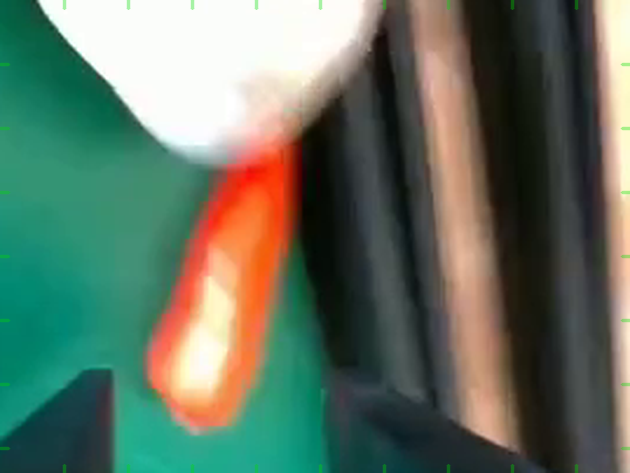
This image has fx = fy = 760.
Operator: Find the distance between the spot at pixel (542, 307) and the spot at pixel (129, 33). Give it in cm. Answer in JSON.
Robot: {"value_cm": 13.4}
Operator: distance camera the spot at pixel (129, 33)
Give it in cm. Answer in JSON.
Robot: {"value_cm": 11.6}
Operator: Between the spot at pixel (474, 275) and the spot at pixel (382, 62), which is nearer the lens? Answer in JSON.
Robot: {"value": "spot at pixel (382, 62)"}
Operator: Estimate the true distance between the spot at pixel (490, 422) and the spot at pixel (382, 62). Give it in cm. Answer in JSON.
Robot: {"value_cm": 10.2}
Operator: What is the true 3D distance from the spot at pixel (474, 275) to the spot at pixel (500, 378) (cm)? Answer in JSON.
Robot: {"value_cm": 3.0}
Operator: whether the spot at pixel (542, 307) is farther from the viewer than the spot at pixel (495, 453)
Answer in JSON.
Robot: {"value": true}
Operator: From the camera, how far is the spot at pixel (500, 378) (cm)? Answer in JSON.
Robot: {"value_cm": 20.6}
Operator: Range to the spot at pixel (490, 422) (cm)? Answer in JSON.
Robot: {"value_cm": 20.5}
